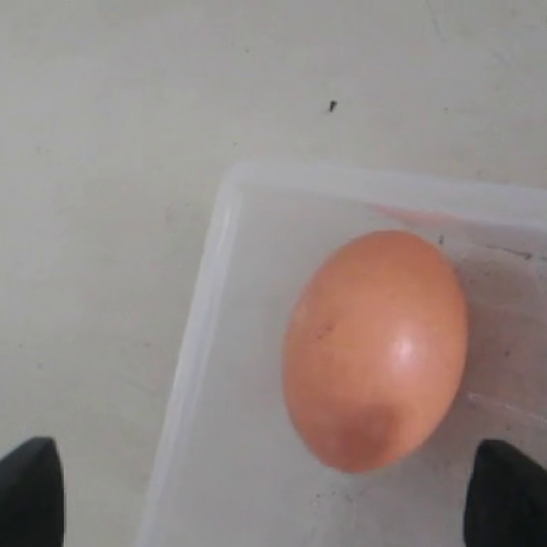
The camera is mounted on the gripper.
Question: Which way should you move, and how far in each direction, so you point directly at the single brown egg, in inches? Answer in JSON. Use signs: + is right and down.
Answer: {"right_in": 0.9, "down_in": -0.6}

Question: How far does the hand have to reach forward to get level with the single brown egg, in inches? Answer in JSON.
Answer: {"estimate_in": 1.0}

